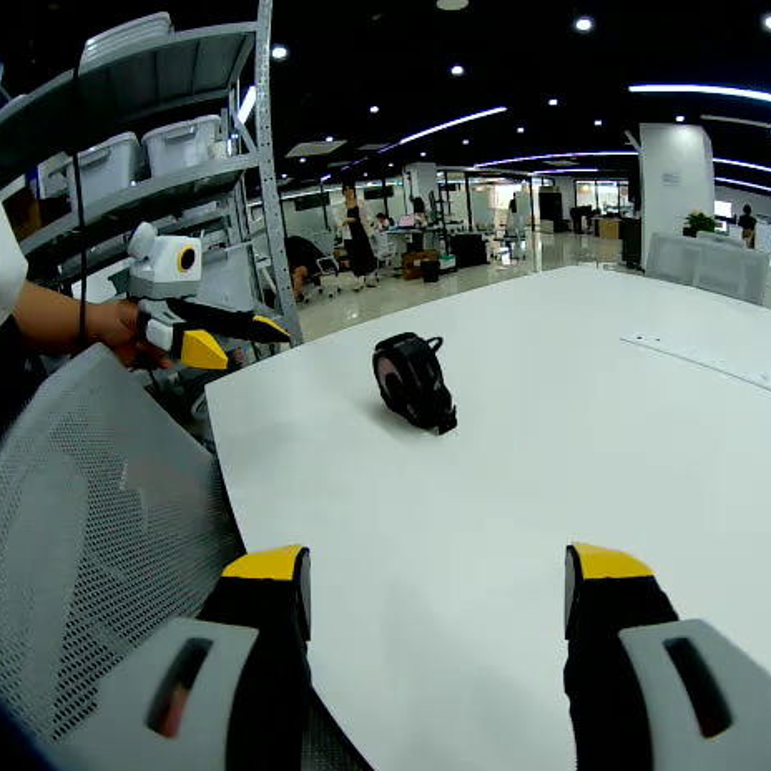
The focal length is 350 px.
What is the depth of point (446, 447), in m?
0.326
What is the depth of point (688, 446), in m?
0.276
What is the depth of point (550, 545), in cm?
21.5
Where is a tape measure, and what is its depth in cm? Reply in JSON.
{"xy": [409, 379], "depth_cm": 33.6}
